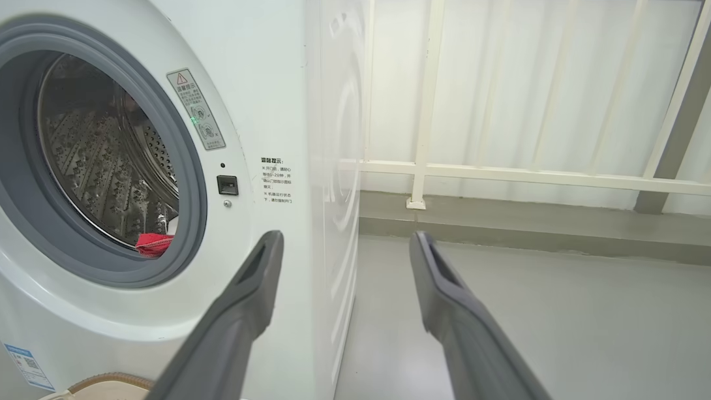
How much more depth does the spot at pixel (603, 314) have than the spot at pixel (308, 77)? (Unit: millimeters)
Answer: 558
How much more depth does the spot at pixel (184, 256) have than the spot at pixel (261, 47)? (Unit: millimeters)
Answer: 125
How much more depth does the spot at pixel (508, 313) have than the spot at pixel (67, 261)? (Unit: millimeters)
Answer: 407
